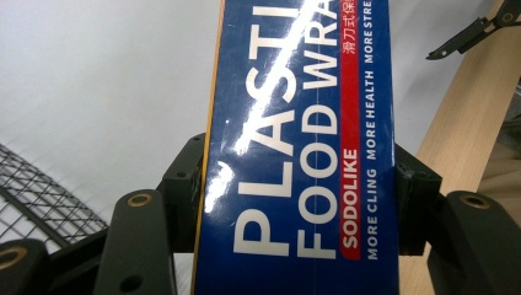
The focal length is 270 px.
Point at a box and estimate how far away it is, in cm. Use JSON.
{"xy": [299, 231], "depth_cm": 6.8}
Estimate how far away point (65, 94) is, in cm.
22.1
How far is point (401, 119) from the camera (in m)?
0.244
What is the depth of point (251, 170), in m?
0.071
